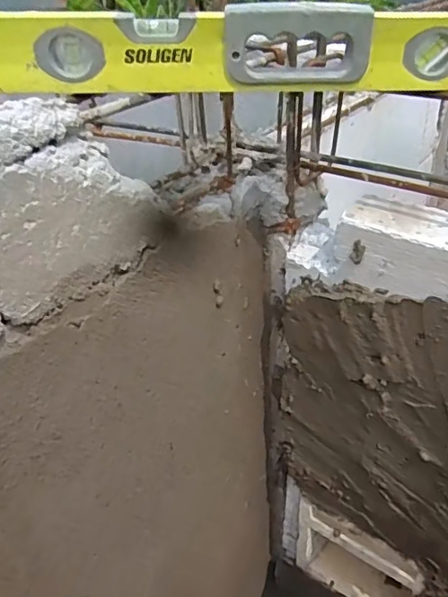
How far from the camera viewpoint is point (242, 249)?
572mm

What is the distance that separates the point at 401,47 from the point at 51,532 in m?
0.48

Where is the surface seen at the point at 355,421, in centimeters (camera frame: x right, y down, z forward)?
(15.1, 14.1, 59.9)

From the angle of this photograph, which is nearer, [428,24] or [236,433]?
[428,24]

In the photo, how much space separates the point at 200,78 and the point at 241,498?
576 mm

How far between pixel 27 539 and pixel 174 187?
347 millimetres

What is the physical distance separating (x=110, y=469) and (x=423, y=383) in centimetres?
31.0

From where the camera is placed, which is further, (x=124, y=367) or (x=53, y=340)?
(x=124, y=367)

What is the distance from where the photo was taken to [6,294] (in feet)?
1.15

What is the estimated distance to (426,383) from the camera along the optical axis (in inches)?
20.12

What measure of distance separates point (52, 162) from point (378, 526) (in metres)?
0.58

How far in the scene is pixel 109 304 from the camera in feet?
1.42

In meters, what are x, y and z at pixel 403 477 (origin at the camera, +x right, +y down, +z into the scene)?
(0.206, 0.205, 0.597)

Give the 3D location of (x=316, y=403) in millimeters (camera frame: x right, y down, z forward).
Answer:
(111, 126, 631)

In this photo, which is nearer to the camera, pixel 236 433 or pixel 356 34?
pixel 356 34

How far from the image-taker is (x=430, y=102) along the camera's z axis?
1.10 metres

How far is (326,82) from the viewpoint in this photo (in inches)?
16.63

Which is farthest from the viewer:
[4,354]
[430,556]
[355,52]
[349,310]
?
[430,556]

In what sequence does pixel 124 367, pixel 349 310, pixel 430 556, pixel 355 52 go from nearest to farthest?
pixel 355 52 < pixel 124 367 < pixel 349 310 < pixel 430 556

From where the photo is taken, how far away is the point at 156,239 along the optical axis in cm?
46.0

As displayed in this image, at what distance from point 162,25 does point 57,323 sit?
23.4 centimetres

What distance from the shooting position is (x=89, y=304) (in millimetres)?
414

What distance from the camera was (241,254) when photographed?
0.57 m
